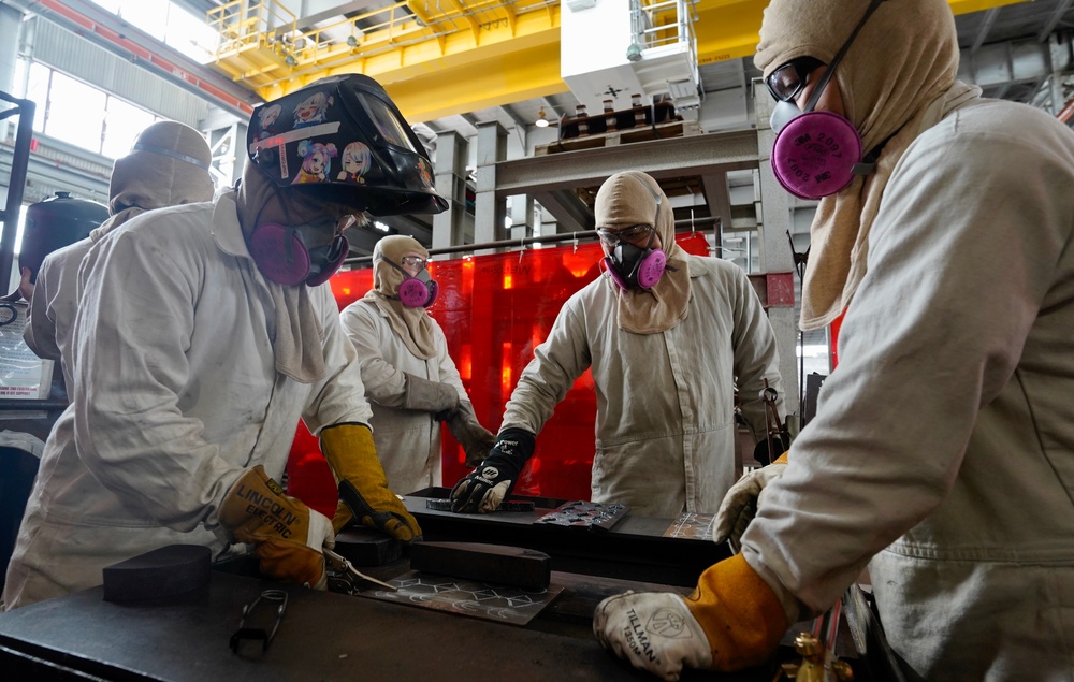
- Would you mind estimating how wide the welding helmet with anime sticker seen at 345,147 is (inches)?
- Approximately 7.8 inches.
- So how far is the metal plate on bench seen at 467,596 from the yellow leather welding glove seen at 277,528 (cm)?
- That's roughly 26.5 centimeters.
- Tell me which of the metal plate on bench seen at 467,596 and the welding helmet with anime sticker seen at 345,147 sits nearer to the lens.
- The metal plate on bench is nearer.
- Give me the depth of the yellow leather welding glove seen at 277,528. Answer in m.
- Roughly 0.878 meters from the viewpoint.
